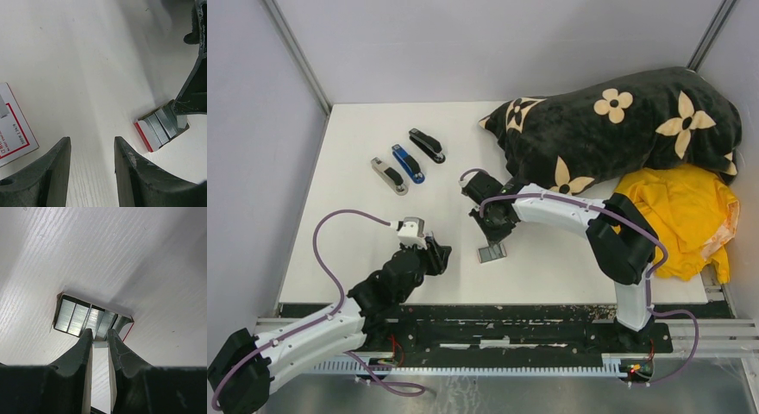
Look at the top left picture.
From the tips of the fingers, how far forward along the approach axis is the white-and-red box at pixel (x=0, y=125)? Around 1 in to go.
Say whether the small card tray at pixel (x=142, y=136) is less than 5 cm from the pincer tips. no
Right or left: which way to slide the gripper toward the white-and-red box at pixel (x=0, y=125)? Easy: left.
